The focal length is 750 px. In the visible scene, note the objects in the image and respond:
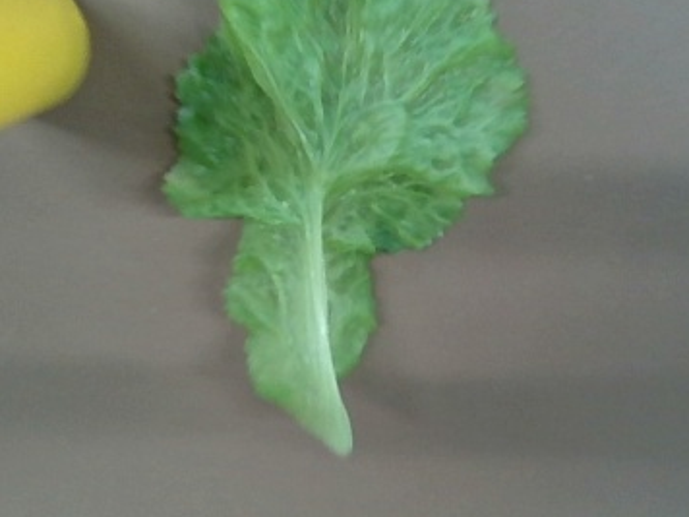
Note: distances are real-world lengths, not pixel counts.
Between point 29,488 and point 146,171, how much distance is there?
14.9 centimetres

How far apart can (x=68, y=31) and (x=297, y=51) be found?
0.072m

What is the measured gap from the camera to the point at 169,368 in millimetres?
297

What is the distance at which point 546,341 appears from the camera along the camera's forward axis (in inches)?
11.64

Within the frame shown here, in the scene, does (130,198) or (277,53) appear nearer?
(277,53)

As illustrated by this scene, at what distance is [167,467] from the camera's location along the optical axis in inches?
12.24

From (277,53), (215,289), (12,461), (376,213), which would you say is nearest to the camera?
(277,53)

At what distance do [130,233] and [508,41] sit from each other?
15.2cm

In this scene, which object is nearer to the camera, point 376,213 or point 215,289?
point 376,213

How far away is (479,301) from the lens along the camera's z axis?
290 millimetres

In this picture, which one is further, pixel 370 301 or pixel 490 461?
pixel 490 461

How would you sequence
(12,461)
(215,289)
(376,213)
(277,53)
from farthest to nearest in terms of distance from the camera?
(12,461) → (215,289) → (376,213) → (277,53)

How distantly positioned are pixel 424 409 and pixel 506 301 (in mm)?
56

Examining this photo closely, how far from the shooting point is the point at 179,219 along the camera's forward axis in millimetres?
278

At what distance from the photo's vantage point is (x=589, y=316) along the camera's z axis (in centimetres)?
29.3

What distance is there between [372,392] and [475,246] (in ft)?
0.236

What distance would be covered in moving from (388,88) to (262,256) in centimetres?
7.3

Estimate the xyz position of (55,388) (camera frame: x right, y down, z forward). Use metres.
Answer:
(-0.116, 0.052, 0.298)

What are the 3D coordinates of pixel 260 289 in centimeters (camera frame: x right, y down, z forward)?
(-3.0, 1.1, 26.9)

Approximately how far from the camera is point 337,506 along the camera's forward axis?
31.8 centimetres

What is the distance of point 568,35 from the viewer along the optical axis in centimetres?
26.1

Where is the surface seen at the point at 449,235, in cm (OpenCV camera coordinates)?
(3.9, -0.8, 28.2)

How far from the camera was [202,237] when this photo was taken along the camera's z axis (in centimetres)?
28.0
